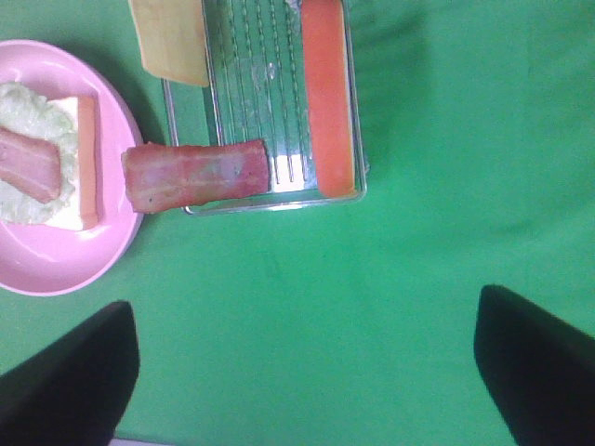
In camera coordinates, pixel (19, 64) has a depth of 39.3 cm.
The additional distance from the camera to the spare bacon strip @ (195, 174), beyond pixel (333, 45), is 12.6 cm.
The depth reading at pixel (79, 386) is 9.2 cm.
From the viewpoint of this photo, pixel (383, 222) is 34.7 cm away.
